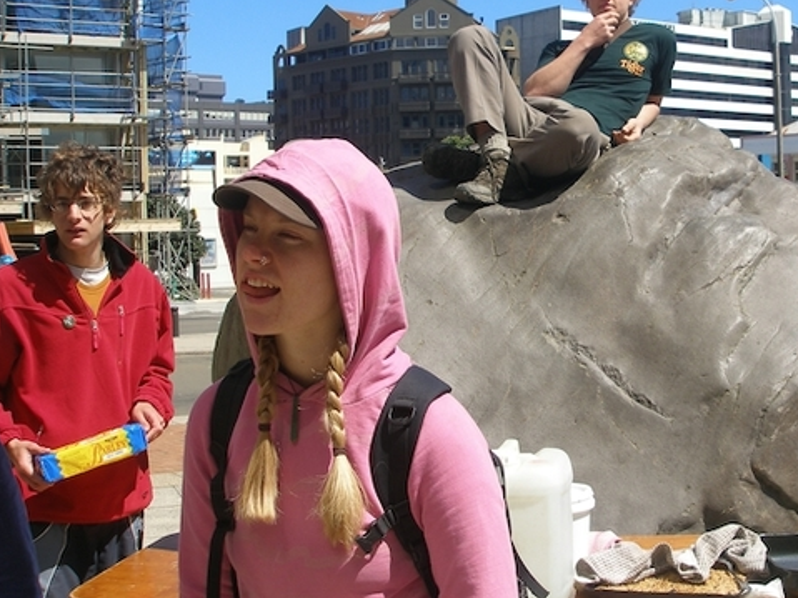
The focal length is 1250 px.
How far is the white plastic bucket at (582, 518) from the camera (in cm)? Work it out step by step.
Edge pixels: (580, 482), (583, 557)
True size ~ 20.5 cm
Size in pixels = sqrt((583 - 580)**2 + (557 - 482)**2) = 75 px
Distance from the camera = focal length * true size / size in pixels = 1250 * 20.5 / 75 = 341.7 cm
